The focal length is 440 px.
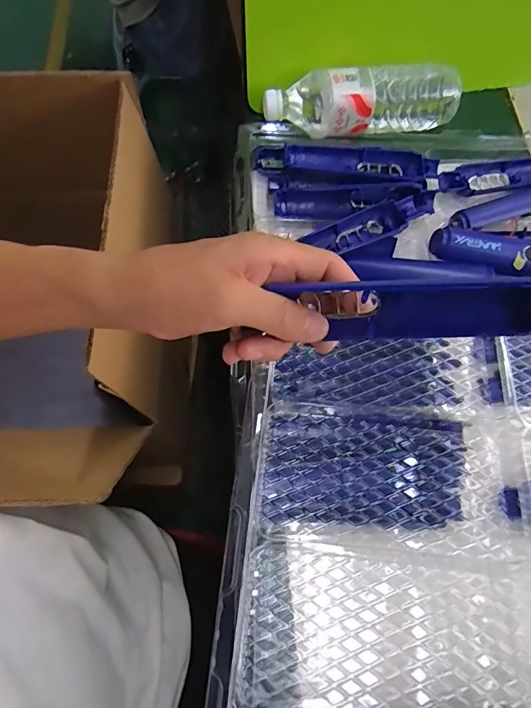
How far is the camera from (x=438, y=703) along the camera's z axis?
281 millimetres

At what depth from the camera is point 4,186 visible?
0.64 metres

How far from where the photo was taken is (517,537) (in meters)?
0.33

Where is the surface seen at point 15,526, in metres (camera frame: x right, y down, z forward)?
(-0.210, 0.145, 0.367)

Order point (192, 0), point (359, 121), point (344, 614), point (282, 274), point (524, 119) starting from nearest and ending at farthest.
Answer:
point (282, 274) < point (344, 614) < point (359, 121) < point (524, 119) < point (192, 0)

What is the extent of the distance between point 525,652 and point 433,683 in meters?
0.07

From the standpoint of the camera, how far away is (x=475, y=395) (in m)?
0.38

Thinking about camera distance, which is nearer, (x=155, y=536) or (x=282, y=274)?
(x=282, y=274)

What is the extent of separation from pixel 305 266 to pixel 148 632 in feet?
1.25

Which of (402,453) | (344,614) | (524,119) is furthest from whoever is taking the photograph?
(524,119)

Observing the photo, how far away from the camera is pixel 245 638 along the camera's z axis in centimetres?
29.7

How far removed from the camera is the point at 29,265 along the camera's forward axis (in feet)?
0.97

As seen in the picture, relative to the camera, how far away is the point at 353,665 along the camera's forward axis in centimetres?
29.3

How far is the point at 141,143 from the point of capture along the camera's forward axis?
1.795ft

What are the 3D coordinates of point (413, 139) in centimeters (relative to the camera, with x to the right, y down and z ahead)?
(17.4, -25.3, 51.5)

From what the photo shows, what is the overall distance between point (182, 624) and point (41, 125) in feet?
2.00

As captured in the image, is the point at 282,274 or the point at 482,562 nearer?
the point at 282,274

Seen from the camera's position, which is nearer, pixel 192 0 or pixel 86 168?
pixel 86 168

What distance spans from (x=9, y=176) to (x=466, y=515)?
0.71 m

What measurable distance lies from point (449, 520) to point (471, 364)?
140mm

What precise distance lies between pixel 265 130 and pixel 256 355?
344mm

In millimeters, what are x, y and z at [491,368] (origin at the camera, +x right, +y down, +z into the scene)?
(204, 13, 393)

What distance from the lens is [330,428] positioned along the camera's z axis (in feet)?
1.19
